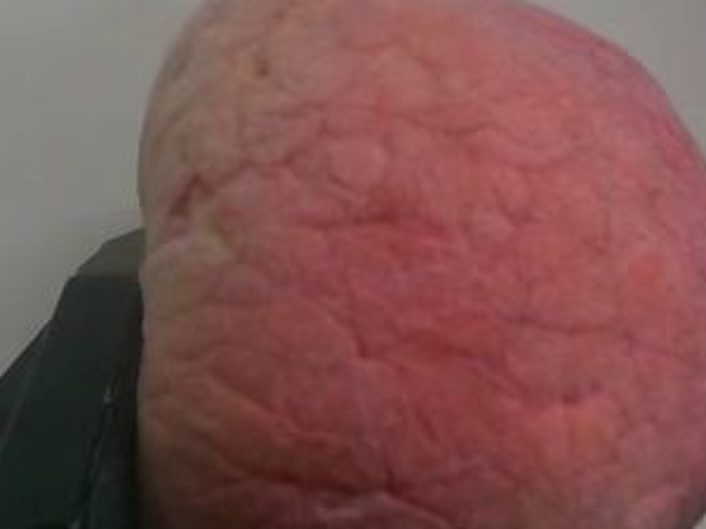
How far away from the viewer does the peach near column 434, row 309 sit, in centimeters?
about 6.0 cm

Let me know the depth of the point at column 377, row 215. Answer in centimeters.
about 6.1 cm

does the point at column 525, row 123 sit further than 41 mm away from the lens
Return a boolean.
true

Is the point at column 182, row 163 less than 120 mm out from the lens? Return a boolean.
true

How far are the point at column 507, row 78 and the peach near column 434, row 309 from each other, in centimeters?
about 1.8 cm

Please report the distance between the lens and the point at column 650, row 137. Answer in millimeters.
about 70 mm

